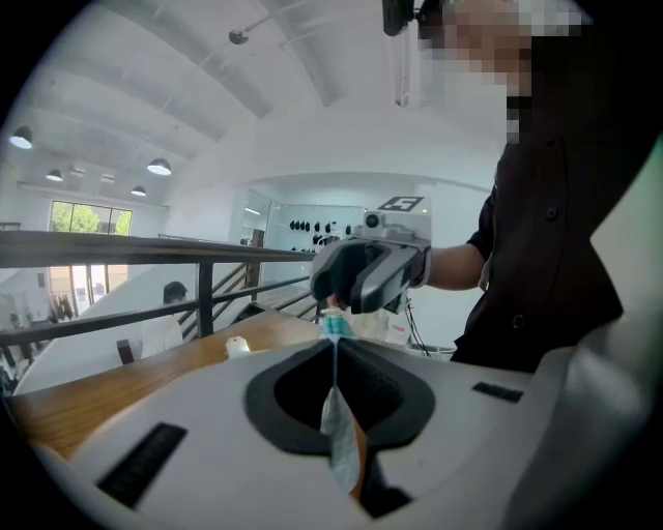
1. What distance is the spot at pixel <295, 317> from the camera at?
676 mm
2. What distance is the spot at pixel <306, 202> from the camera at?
4171 mm
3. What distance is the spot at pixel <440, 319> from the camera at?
1691 mm
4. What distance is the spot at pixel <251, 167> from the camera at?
2437 mm
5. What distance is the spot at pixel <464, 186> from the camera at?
1535 mm
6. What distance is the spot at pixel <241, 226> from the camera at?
3286 mm
